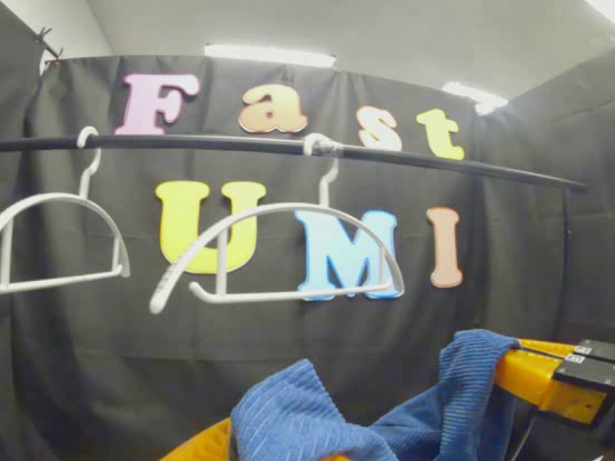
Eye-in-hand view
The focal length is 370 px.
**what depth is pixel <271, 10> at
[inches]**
That's 93.5in.

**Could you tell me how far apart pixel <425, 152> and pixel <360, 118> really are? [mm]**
Close to 252mm.

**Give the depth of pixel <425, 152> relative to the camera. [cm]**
Depth: 112.7cm.

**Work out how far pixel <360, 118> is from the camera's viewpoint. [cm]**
I'd say 114.6cm.

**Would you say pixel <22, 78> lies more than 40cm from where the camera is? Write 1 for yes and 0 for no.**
1

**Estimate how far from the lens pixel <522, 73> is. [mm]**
2401mm from the camera.

